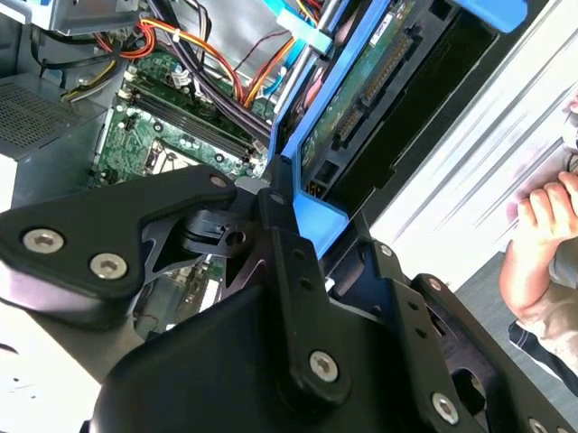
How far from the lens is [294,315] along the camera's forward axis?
72 mm

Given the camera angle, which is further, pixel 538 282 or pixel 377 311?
pixel 538 282

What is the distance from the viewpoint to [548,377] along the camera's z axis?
198.0cm

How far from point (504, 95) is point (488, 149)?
6.2cm

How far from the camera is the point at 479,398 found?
0.090 metres

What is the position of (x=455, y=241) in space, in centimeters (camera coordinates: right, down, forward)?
(22.9, 3.6, 48.7)

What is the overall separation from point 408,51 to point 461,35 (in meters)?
0.014

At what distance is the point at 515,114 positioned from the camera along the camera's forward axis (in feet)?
1.302

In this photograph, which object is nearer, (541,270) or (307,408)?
(307,408)

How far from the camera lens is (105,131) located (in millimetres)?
409

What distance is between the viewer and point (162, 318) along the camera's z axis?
1.301 feet

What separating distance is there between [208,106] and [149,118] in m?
0.076

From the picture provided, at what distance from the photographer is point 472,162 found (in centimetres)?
42.8

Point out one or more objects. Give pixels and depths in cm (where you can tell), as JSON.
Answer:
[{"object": "ribbed table", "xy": [470, 153], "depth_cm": 42.3}, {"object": "motherboard", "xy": [163, 136], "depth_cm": 40.3}, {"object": "disk", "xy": [361, 99]}]

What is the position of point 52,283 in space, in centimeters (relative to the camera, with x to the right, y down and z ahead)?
(-4.0, 1.2, 6.0)

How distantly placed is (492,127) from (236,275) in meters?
0.405

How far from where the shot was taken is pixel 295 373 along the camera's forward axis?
61 millimetres

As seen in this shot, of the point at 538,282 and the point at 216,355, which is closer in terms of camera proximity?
the point at 216,355
